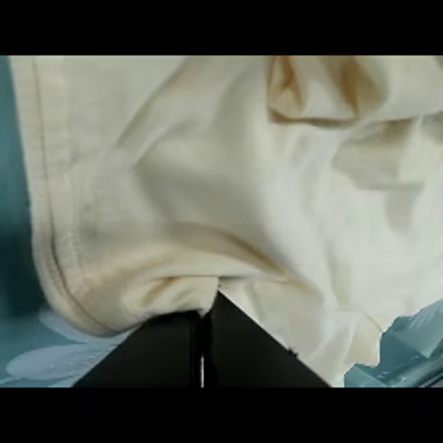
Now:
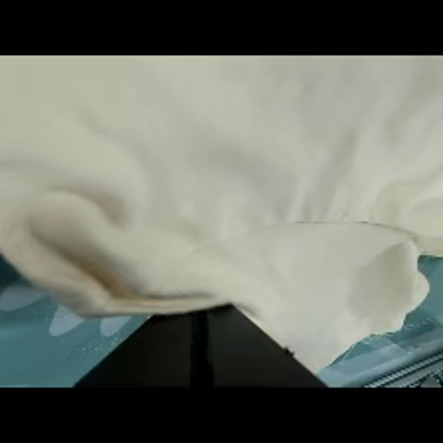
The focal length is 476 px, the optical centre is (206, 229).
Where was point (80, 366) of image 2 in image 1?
out of view
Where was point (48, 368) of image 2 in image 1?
out of view
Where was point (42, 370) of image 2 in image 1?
out of view
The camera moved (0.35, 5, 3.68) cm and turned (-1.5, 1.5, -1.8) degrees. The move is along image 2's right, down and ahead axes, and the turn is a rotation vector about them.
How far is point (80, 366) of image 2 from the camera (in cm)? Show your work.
Same point in image 1: out of view, so can't triangulate
Depth ≈ 17.3 cm
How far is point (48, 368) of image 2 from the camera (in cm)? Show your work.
Same point in image 1: out of view, so can't triangulate
Depth ≈ 16.4 cm
